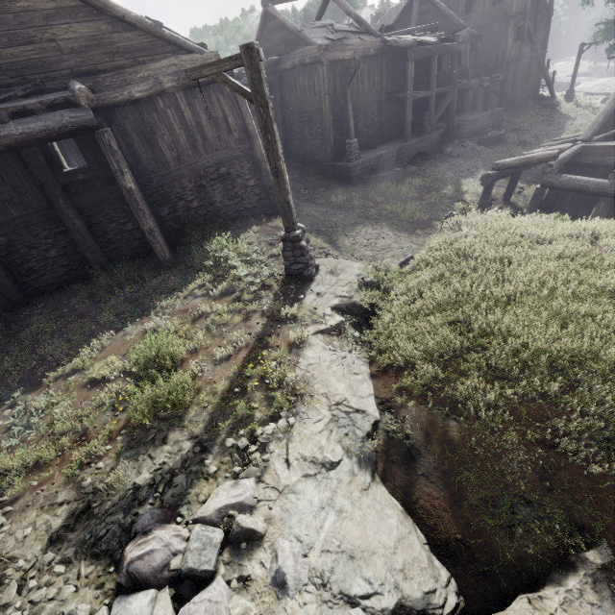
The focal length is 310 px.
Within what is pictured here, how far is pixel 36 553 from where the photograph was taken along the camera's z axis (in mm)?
3740

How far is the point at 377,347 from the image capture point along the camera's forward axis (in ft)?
19.4

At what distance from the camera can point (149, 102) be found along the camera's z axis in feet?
32.7

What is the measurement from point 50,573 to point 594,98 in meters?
52.2

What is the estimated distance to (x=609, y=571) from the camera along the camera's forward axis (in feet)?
10.2

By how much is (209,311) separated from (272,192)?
25.2 ft

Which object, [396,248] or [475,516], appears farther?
[396,248]

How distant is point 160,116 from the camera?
10242mm

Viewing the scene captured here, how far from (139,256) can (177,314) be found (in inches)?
212

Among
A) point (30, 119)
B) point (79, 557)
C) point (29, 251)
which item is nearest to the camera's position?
point (79, 557)

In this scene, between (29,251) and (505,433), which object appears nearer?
(505,433)

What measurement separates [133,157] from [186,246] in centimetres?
331

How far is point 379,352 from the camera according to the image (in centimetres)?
589

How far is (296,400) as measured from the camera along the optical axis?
506 centimetres

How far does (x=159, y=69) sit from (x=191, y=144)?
2.20 metres

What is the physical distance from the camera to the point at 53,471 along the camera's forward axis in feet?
15.2

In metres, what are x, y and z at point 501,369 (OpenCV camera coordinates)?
(2.78, 0.89, 4.42)

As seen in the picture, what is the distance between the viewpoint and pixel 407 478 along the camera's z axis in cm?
414

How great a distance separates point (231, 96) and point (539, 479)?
43.7 feet

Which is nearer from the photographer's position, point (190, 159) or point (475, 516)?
point (475, 516)

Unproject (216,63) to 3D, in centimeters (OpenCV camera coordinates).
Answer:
(-171, -459, 579)

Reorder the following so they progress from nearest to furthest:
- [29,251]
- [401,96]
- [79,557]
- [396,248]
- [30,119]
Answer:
[79,557] < [30,119] < [29,251] < [396,248] < [401,96]

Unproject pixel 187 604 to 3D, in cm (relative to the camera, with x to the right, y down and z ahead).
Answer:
(-119, 296, 306)
